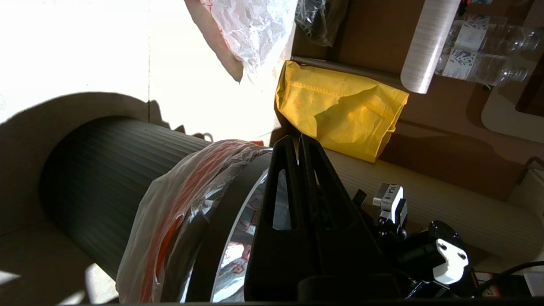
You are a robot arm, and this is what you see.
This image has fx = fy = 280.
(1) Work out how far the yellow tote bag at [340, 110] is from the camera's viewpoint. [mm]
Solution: 768
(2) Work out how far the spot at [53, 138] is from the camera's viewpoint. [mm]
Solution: 360
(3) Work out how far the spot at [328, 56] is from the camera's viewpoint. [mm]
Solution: 919
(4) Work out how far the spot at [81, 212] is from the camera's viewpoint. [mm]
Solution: 316
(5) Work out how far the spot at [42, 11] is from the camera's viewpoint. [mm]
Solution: 303
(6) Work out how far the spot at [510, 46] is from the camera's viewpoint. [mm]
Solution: 638
